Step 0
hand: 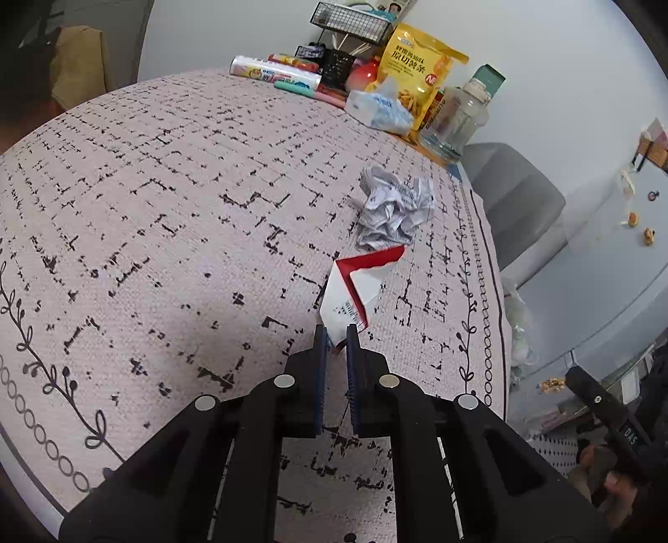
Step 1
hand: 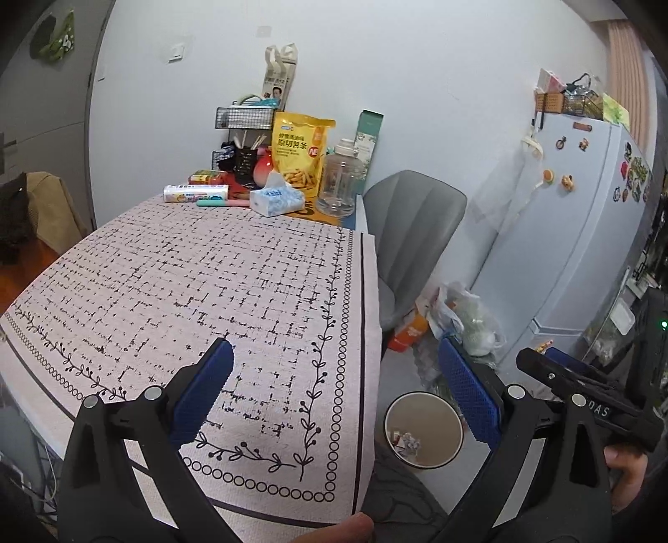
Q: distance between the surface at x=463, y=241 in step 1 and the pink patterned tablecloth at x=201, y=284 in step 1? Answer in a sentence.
The distance separating the surface at x=463, y=241 in step 1 and the pink patterned tablecloth at x=201, y=284 in step 1 is roughly 1208 mm.
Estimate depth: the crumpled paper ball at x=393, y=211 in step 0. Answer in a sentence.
Seen from the camera, the crumpled paper ball at x=393, y=211 in step 0 lies at a depth of 190 mm.
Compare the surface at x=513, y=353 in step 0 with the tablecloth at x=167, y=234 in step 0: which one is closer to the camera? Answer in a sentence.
Between the tablecloth at x=167, y=234 in step 0 and the surface at x=513, y=353 in step 0, the nearer to the camera turns out to be the tablecloth at x=167, y=234 in step 0.
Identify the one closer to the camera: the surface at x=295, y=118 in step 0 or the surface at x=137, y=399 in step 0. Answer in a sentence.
Depth-wise, of the surface at x=295, y=118 in step 0 and the surface at x=137, y=399 in step 0, the nearer is the surface at x=137, y=399 in step 0.
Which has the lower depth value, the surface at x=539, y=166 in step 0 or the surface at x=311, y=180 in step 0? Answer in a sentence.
Measured from the camera, the closer of the surface at x=539, y=166 in step 0 and the surface at x=311, y=180 in step 0 is the surface at x=311, y=180 in step 0.
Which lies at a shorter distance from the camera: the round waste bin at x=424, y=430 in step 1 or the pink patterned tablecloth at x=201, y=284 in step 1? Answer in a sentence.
Comparing the round waste bin at x=424, y=430 in step 1 with the pink patterned tablecloth at x=201, y=284 in step 1, the nearer to the camera is the pink patterned tablecloth.
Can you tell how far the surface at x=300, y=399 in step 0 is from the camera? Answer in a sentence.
The camera's distance to the surface at x=300, y=399 in step 0 comes out to 71 mm.
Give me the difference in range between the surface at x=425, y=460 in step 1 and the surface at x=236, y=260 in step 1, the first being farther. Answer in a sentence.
Subtracting the depth of the surface at x=236, y=260 in step 1 from that of the surface at x=425, y=460 in step 1 gives 140 mm.
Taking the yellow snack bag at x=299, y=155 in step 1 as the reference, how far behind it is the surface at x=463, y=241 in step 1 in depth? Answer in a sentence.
The range offset of the surface at x=463, y=241 in step 1 beyond the yellow snack bag at x=299, y=155 in step 1 is 416 mm.
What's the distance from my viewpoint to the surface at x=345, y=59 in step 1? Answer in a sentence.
The surface at x=345, y=59 in step 1 lies at roughly 815 mm from the camera.
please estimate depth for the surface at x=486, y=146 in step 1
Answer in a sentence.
By my estimate, the surface at x=486, y=146 in step 1 is 931 mm from the camera.
